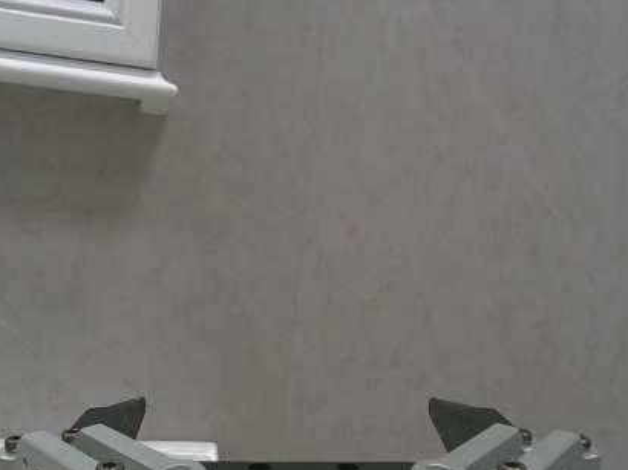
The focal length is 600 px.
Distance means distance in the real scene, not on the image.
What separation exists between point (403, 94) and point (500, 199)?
182 mm

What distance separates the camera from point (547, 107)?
781 millimetres

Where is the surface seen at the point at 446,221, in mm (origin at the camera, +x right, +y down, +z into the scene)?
(159, -16, 753)

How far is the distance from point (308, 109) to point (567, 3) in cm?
35.4

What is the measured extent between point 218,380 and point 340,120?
33.2cm

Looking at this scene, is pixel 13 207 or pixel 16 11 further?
pixel 13 207

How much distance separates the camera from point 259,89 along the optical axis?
0.667 metres

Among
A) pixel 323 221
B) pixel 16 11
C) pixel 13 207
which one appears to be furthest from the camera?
pixel 323 221

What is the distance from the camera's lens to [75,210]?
2.019ft

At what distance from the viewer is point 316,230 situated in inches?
27.66

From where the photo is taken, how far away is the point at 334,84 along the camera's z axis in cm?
69.4

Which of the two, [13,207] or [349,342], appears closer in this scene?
[13,207]

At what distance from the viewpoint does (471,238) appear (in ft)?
2.512

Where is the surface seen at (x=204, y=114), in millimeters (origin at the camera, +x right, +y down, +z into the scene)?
(-120, -131, 650)

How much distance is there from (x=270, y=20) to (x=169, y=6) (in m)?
0.109

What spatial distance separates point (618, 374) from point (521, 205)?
28.7cm

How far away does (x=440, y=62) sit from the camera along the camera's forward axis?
73.1 centimetres

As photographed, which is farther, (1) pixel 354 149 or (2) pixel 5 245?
(1) pixel 354 149

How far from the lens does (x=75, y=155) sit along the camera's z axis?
2.005ft

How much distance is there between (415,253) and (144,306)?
0.329m

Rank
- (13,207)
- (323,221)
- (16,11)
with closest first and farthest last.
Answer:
(16,11) → (13,207) → (323,221)

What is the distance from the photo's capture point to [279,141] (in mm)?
679

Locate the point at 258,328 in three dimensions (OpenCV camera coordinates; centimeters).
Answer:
(-6.6, 10.9, 69.2)
